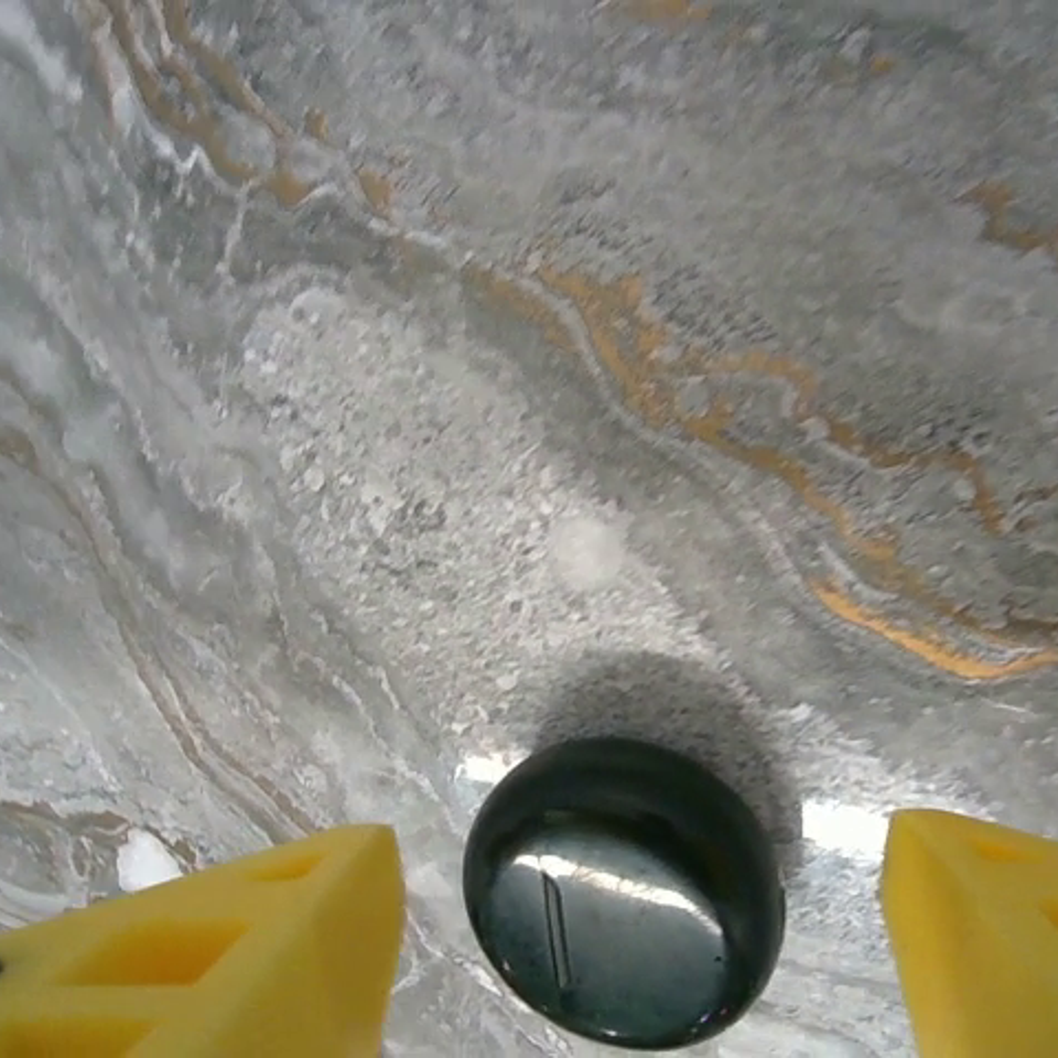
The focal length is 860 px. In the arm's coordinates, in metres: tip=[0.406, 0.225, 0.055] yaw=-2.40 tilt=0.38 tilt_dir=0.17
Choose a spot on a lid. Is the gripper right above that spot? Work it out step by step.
Lid: pixel (620, 880)
Going straight down, the gripper lands at: (721, 705)
Error right in the picture ≈ -0.010 m
Error up in the picture ≈ -0.019 m
Picture right, in the arm's axes = (cos(yaw), sin(yaw)) = (cos(-2.40), sin(-2.40)) = (-0.737, -0.675)
Picture up, in the arm's axes = (-sin(yaw), cos(yaw)) = (0.675, -0.737)
Move = error right × picture right + error up × picture up = -0.010 × (-0.737, -0.675) + (-0.019) × (0.675, -0.737) = (-0.005, 0.021) m
Target = tip + move = (0.406, 0.225) + (-0.005, 0.021) = (0.401, 0.246) m
Distance to move = √((-0.005)² + 0.021²) = 0.022 m
Lined up (within 0.02 m)? 0.022 ≥ 0.02, so no
